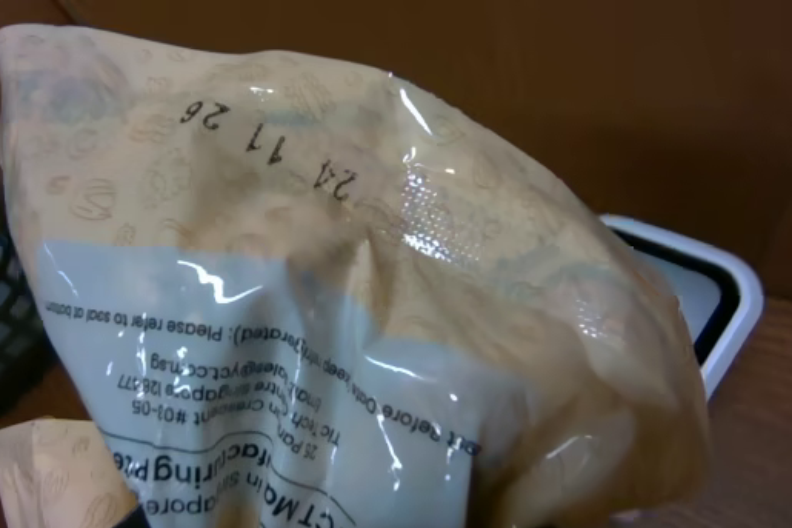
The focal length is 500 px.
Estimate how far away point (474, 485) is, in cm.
6.7
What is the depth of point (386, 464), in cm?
6.5
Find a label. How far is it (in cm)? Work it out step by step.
Position in the image: (305, 421)
Edges: (79, 388), (510, 422)
Size in the image = √((510 - 79)² + (422 - 388)²) = 432 px
True size ≈ 5.8 cm
Depth = focal length × true size / size in the image = 500 × 5.8 / 432 = 6.7 cm
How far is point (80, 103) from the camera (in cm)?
8.7
